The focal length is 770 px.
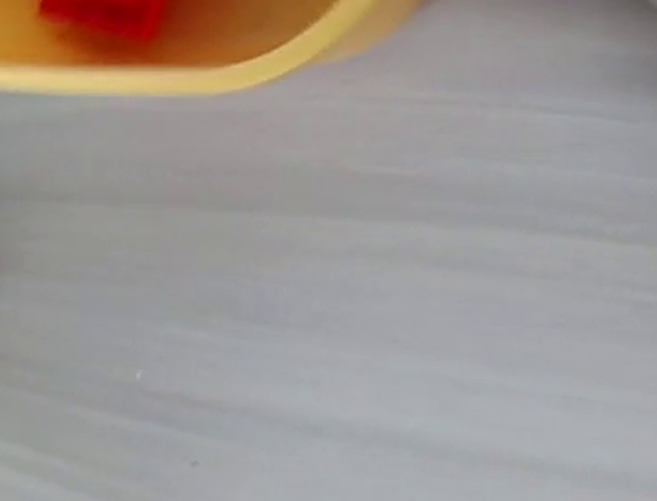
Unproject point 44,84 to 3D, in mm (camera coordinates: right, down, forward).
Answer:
(-72, -44, 183)

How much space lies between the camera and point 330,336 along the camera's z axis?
0.235 meters

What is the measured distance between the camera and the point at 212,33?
0.761 ft

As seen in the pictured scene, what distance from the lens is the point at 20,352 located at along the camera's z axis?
0.290 metres

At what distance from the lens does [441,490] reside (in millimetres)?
228

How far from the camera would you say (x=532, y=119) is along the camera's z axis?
0.202m

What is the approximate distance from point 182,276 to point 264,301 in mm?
31

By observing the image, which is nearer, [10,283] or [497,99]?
[497,99]

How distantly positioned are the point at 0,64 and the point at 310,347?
12.7 centimetres

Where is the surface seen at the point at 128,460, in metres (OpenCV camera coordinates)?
(-0.076, 0.077, 0.276)

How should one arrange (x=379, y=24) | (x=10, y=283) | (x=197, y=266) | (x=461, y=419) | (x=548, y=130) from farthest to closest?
(x=10, y=283)
(x=197, y=266)
(x=461, y=419)
(x=548, y=130)
(x=379, y=24)

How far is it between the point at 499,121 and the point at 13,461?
243 mm

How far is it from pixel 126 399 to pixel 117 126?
0.322ft

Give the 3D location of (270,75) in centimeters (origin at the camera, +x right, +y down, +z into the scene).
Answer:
(-1.2, -3.7, 15.9)

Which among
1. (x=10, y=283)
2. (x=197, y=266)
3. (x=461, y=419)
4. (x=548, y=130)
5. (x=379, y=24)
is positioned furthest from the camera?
(x=10, y=283)

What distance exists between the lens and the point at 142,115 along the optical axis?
250 millimetres

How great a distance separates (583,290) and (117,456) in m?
0.181

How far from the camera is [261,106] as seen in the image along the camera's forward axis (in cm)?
23.3

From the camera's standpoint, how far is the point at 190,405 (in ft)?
0.854

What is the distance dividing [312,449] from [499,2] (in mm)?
149

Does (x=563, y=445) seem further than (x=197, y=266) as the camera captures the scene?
No

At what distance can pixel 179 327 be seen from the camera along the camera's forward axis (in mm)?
257

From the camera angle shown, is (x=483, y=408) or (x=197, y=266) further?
(x=197, y=266)
